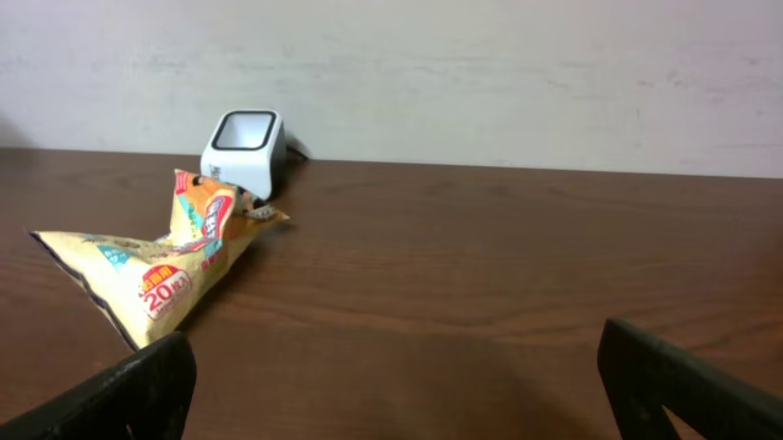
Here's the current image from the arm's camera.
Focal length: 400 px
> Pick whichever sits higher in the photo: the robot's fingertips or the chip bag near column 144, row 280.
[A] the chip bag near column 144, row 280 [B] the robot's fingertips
A
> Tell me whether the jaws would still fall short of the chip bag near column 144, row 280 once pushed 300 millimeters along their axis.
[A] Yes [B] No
B
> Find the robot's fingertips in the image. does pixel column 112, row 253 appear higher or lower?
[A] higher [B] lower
A
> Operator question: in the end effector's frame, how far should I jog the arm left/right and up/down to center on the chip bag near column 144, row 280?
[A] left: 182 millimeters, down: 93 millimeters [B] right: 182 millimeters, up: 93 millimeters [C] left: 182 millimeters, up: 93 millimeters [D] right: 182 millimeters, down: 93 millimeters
A
